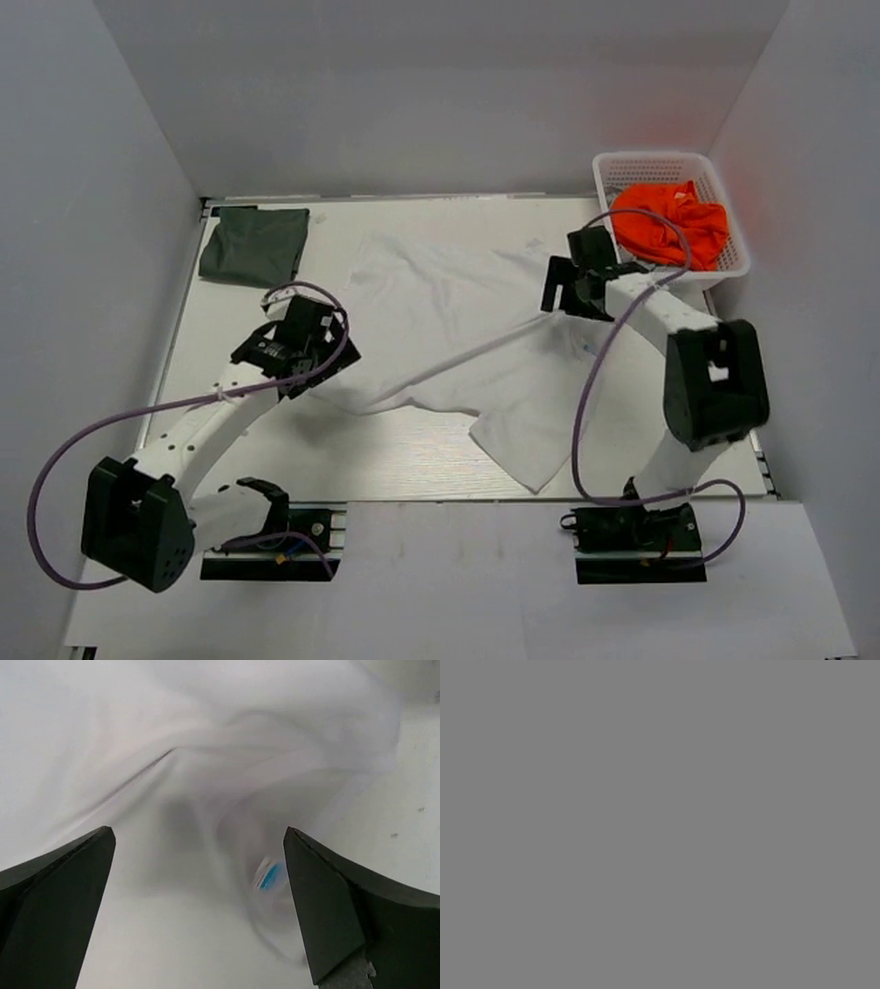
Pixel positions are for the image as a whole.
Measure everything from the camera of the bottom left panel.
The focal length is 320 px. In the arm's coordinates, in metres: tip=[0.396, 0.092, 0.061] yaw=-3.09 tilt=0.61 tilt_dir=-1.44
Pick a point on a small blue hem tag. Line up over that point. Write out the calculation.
Small blue hem tag: pixel (270, 876)
Spot straight below the gripper: (206, 806)
Error right in the image ≈ 0.042 m
Error up in the image ≈ -0.048 m
Image right, in the arm's axes = (cos(yaw), sin(yaw)) = (cos(-3.09), sin(-3.09)) = (-0.999, -0.052)
Image up, in the arm's axes = (-sin(yaw), cos(yaw)) = (0.052, -0.999)
Move = error right × image right + error up × image up = 0.042 × (-0.999, -0.052) + (-0.048) × (0.052, -0.999) = (-0.044, 0.046) m
Goal = tip + move = (0.396, 0.092) + (-0.044, 0.046) = (0.352, 0.138) m
Distance to move = √((-0.044)² + 0.046²) = 0.064 m
Lined up before the move (within 0.02 m)? 0.064 ≥ 0.02, so no
